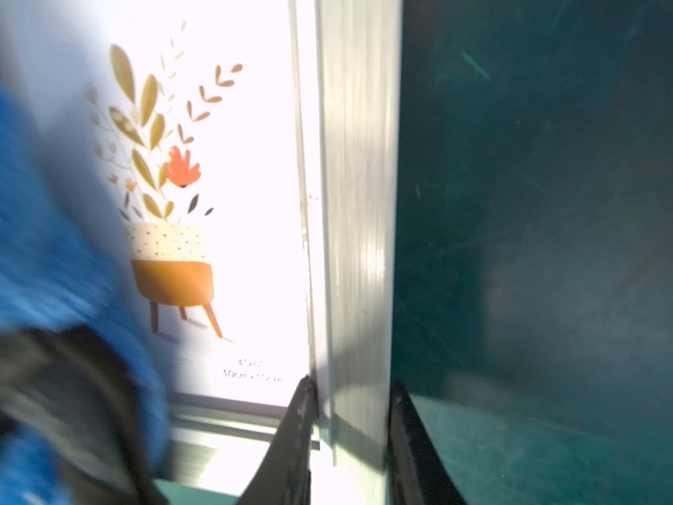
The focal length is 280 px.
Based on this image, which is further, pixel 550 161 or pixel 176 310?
pixel 176 310

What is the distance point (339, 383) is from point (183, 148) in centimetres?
8.0

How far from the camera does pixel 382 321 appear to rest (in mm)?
79

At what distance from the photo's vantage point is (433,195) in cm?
8.5

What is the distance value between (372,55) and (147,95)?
64mm

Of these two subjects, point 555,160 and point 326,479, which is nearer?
point 555,160

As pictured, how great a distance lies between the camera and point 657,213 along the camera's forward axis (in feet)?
0.248

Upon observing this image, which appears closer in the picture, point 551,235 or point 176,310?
point 551,235

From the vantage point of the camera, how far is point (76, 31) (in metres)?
0.078

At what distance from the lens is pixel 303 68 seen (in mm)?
70

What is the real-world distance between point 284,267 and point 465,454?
0.095 m

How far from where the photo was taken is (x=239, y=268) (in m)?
0.092

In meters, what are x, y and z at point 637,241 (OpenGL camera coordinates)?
(0.083, 0.003, -0.078)

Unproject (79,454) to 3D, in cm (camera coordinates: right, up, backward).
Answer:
(-6.9, -5.0, -7.6)

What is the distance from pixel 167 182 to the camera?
86 mm

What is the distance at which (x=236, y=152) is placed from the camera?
8.1cm

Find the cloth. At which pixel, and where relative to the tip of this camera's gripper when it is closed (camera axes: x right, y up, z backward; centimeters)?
(1, 219), offset (-7.6, 5.7, 3.2)

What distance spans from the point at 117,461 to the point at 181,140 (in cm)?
8.8
